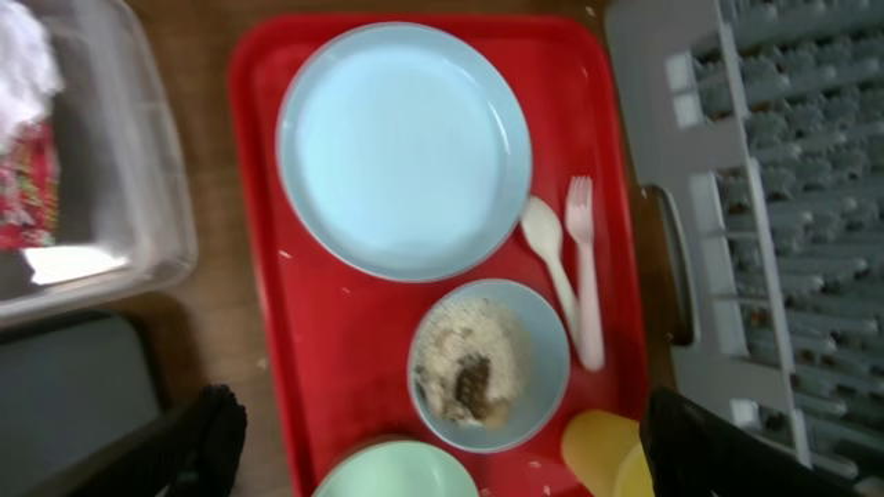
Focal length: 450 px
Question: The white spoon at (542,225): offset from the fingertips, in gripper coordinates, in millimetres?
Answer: right: 81 mm, down: 70 mm, forward: 266 mm

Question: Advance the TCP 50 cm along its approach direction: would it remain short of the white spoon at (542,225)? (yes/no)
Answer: no

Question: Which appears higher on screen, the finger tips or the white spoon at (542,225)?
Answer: the white spoon at (542,225)

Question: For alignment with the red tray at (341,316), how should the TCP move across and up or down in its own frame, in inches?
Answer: left: 2.9 in, down: 4.5 in

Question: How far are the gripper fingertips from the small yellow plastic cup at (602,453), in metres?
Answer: 0.281 m

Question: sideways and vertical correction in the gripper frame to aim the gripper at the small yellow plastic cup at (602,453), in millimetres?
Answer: right: 117 mm, down: 203 mm

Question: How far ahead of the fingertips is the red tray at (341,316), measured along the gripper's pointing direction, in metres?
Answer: 0.200 m

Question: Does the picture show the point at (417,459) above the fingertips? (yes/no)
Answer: no

